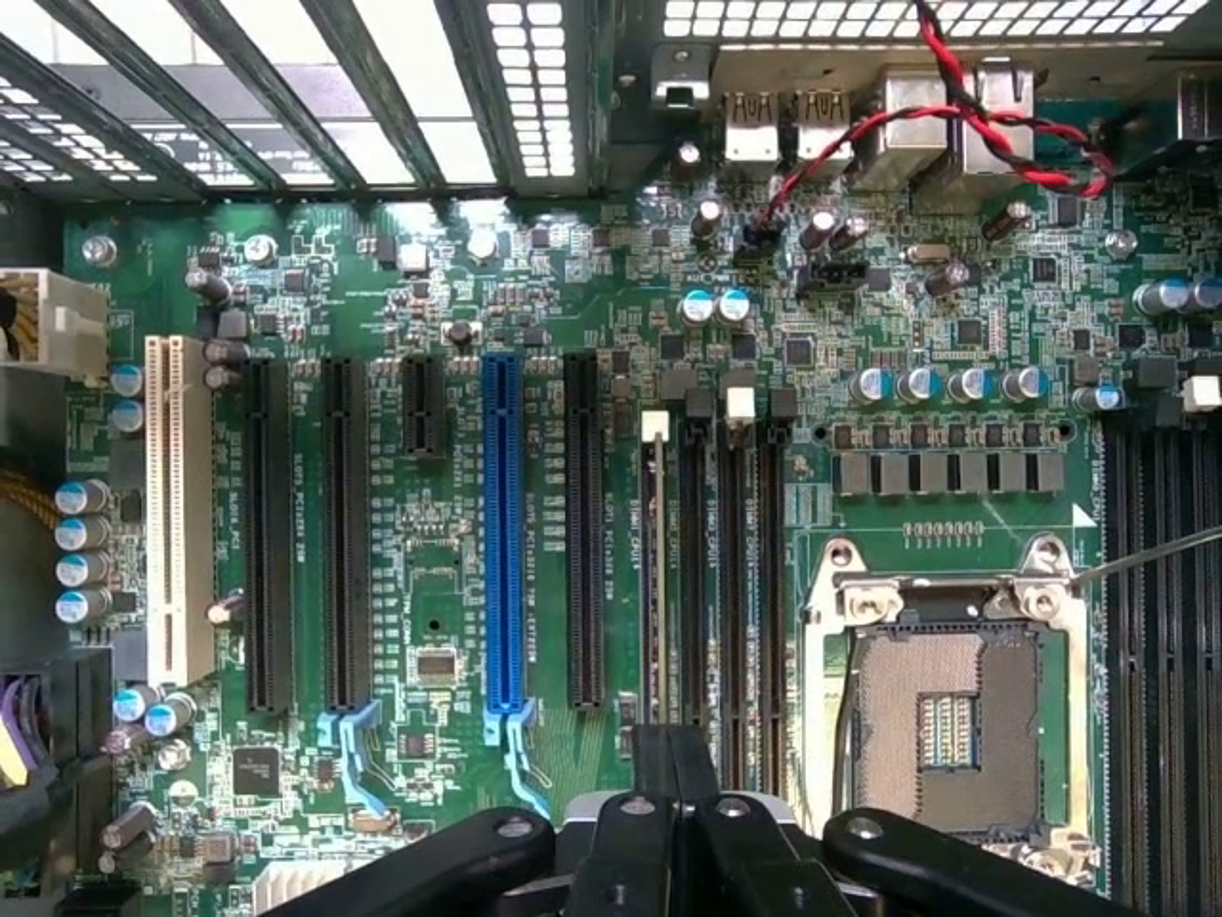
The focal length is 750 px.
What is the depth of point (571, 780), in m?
0.198
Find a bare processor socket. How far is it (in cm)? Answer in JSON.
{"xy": [949, 717], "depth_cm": 20.0}
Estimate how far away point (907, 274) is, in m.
0.200
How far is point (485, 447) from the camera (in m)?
0.189
